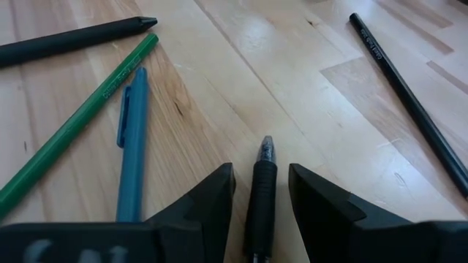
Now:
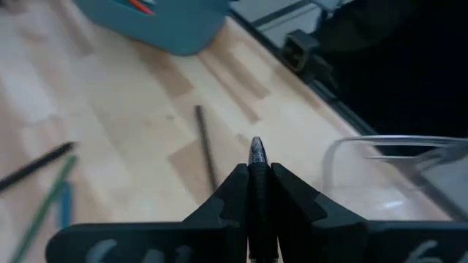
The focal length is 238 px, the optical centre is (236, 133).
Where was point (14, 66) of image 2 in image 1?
out of view
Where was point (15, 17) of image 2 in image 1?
out of view
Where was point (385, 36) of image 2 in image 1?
out of view
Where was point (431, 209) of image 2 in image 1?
out of view
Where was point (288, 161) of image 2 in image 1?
out of view
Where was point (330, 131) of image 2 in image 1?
out of view
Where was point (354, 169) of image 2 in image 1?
out of view
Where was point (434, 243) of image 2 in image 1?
on the gripper
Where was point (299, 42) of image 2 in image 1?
out of view
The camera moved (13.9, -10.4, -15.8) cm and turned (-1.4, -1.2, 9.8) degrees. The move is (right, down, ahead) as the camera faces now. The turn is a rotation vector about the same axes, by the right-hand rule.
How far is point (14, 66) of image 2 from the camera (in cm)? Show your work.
Same point in image 1: out of view, so can't triangulate
Depth by eye: about 35.6 cm
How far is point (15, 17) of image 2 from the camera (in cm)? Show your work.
Same point in image 1: out of view, so can't triangulate
Depth by eye: about 40.6 cm
